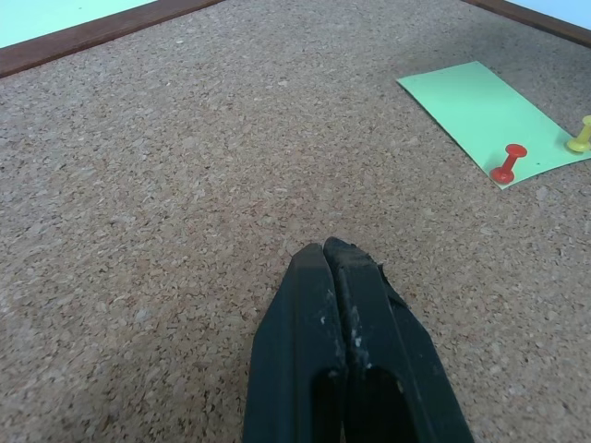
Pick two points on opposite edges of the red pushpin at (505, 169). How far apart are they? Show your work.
Real size ≈ 1.5 cm
Opposite edges: (497, 183), (520, 145)
Size in the image = √((520 - 497)² + (183 - 145)²) = 44 px
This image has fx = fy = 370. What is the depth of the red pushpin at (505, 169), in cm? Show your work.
Depth = focal length × real size / size in the image = 370 × 1.5 / 44 = 12.6 cm
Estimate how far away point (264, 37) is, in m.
0.183
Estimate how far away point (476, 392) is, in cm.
8.7
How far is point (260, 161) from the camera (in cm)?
12.9
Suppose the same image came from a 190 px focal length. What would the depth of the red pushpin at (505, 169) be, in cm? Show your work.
Depth = focal length × real size / size in the image = 190 × 1.5 / 44 = 6.5 cm
